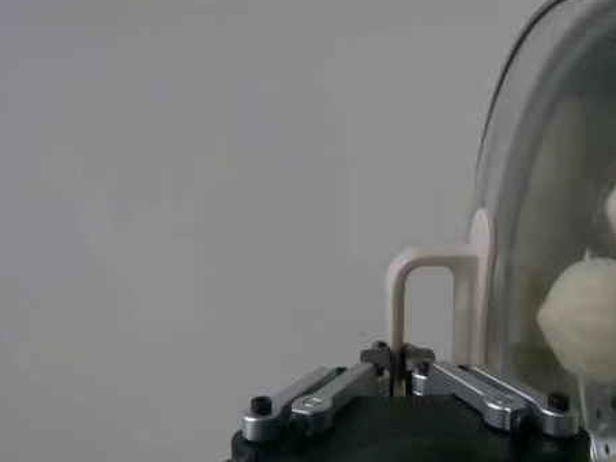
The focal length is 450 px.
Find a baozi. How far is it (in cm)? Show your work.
Pixel: (593, 308)
Edges: (592, 259), (592, 380)
Span in pixels = 380 − 259 = 121 px
Actual span ≈ 7.3 cm
Depth = focal length × actual span ÷ span in pixels = 450 × 7.3 ÷ 121 = 27.1 cm
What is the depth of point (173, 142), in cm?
53.5
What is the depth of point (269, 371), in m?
0.57
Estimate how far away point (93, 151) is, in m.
0.54
